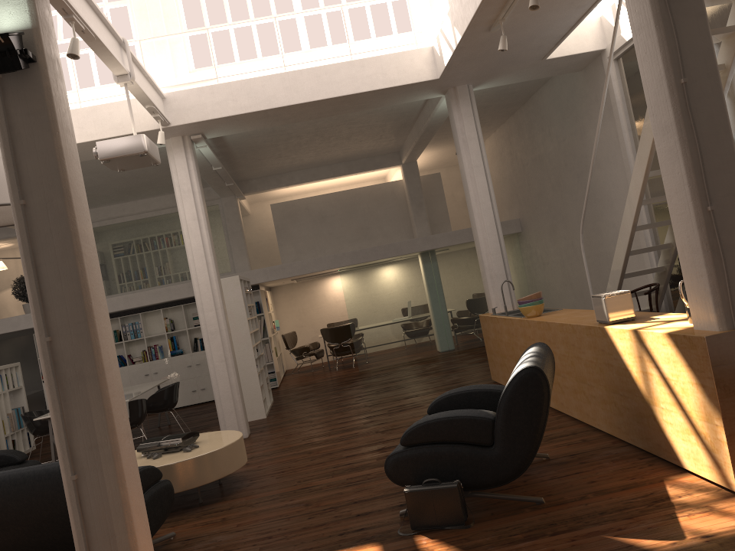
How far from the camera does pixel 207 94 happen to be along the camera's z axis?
33.9 feet

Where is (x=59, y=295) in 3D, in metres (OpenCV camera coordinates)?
(-2.10, 0.14, 4.61)

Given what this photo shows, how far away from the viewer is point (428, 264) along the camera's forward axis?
1716 cm

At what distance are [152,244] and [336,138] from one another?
5.87m

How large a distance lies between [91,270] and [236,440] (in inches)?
141

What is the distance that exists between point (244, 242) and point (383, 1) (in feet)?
27.0

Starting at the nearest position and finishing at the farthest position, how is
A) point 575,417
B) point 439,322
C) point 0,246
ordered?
point 575,417 → point 439,322 → point 0,246

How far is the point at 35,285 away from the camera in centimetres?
458

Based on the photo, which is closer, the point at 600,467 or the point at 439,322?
the point at 600,467

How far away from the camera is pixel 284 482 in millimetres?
7718

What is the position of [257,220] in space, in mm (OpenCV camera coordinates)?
(-3453, -1721, 21294)

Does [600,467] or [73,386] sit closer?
[73,386]

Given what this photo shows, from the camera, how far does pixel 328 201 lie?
18083 mm

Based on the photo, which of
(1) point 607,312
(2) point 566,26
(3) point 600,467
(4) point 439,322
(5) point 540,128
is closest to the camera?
(3) point 600,467

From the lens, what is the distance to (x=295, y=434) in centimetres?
1046

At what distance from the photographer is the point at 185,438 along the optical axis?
783 centimetres

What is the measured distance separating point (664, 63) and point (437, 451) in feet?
11.4

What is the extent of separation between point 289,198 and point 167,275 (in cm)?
543

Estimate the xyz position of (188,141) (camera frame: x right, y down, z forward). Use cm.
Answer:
(-291, -219, 1102)

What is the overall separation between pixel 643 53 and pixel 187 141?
7675 millimetres

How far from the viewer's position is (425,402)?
10.9 meters

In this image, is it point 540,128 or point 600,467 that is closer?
point 600,467

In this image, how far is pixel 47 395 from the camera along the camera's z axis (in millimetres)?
4605
